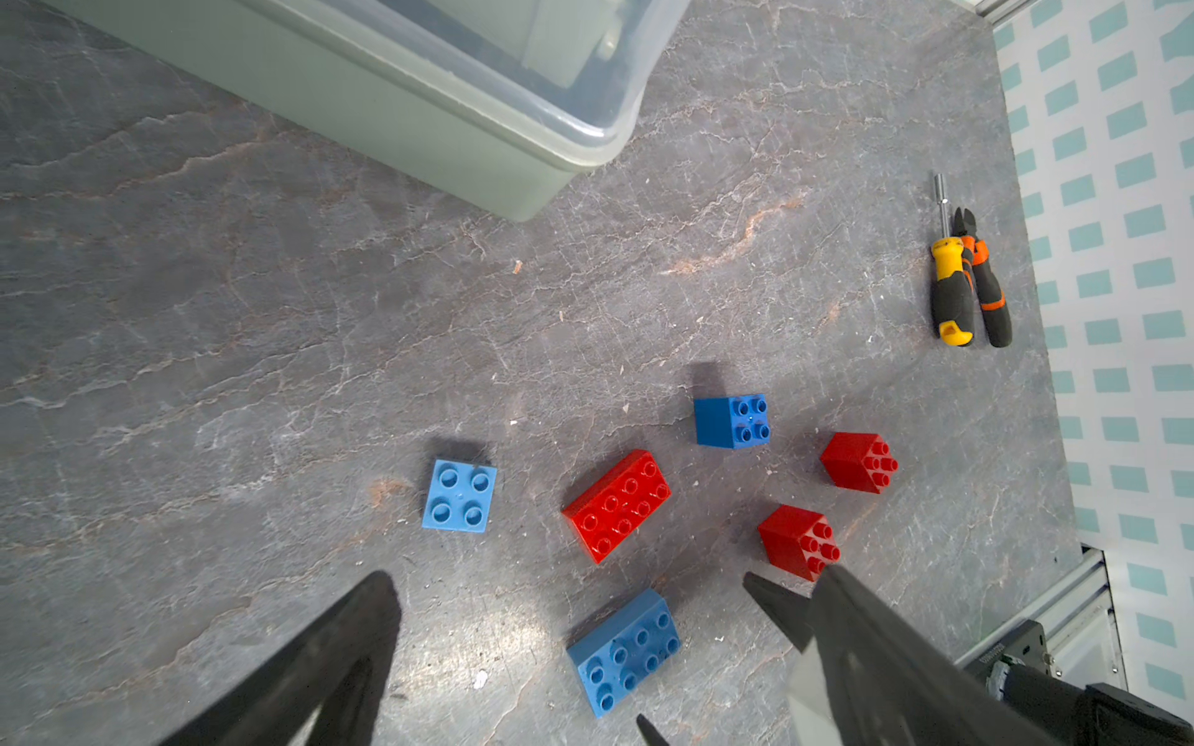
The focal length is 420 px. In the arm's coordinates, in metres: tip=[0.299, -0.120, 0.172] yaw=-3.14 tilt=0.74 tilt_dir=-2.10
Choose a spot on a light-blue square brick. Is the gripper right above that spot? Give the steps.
Light-blue square brick: pixel (461, 497)
Spot straight below the gripper: (489, 502)
Gap right in the image: about -0.015 m
Gap up in the image: about 0.004 m
Image right, in the arm's axes = (cos(yaw), sin(yaw)) = (cos(-3.14), sin(-3.14)) = (-1.000, -0.002)
Image up, in the arm's axes = (-sin(yaw), cos(yaw)) = (0.002, -1.000)
Move = gap right * image right + gap up * image up = -0.015 * (-1.000, -0.002) + 0.004 * (0.002, -1.000) = (0.015, -0.004) m
Goal = tip + move = (0.299, -0.120) + (0.015, -0.004) = (0.314, -0.124) m
Length of the move = sqrt(0.015^2 + (-0.004)^2) = 0.016 m
Lined up (within 0.02 m)? 0.016 < 0.02, so yes
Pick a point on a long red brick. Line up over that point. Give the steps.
Long red brick: pixel (618, 505)
Spot straight below the gripper: (489, 502)
Gap right in the image: about 0.078 m
Gap up in the image: about -0.007 m
Image right, in the arm's axes = (cos(yaw), sin(yaw)) = (cos(-3.14), sin(-3.14)) = (-1.000, -0.002)
Image up, in the arm's axes = (-sin(yaw), cos(yaw)) = (0.002, -1.000)
Move = gap right * image right + gap up * image up = 0.078 * (-1.000, -0.002) + (-0.007) * (0.002, -1.000) = (-0.078, 0.007) m
Goal = tip + move = (0.299, -0.120) + (-0.078, 0.007) = (0.221, -0.113) m
Length of the move = sqrt((-0.078)^2 + 0.007^2) = 0.078 m
Lined up to begin with (within 0.02 m)? 0.078 >= 0.02, so no
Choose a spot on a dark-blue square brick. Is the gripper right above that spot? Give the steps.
Dark-blue square brick: pixel (732, 421)
Spot straight below the gripper: (489, 502)
Gap right in the image: about 0.154 m
Gap up in the image: about 0.041 m
Image right, in the arm's axes = (cos(yaw), sin(yaw)) = (cos(-3.14), sin(-3.14)) = (-1.000, -0.002)
Image up, in the arm's axes = (-sin(yaw), cos(yaw)) = (0.002, -1.000)
Move = gap right * image right + gap up * image up = 0.154 * (-1.000, -0.002) + 0.041 * (0.002, -1.000) = (-0.154, -0.041) m
Goal = tip + move = (0.299, -0.120) + (-0.154, -0.041) = (0.145, -0.161) m
Length of the move = sqrt((-0.154)^2 + (-0.041)^2) = 0.159 m
Lined up (within 0.02 m)? 0.159 >= 0.02, so no
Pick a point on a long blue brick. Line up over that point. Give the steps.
Long blue brick: pixel (624, 650)
Spot straight below the gripper: (489, 502)
Gap right in the image: about 0.081 m
Gap up in the image: about -0.084 m
Image right, in the arm's axes = (cos(yaw), sin(yaw)) = (cos(-3.14), sin(-3.14)) = (-1.000, -0.002)
Image up, in the arm's axes = (-sin(yaw), cos(yaw)) = (0.002, -1.000)
Move = gap right * image right + gap up * image up = 0.081 * (-1.000, -0.002) + (-0.084) * (0.002, -1.000) = (-0.081, 0.084) m
Goal = tip + move = (0.299, -0.120) + (-0.081, 0.084) = (0.218, -0.036) m
Length of the move = sqrt((-0.081)^2 + 0.084^2) = 0.117 m
Lined up to begin with (within 0.02 m)? 0.117 >= 0.02, so no
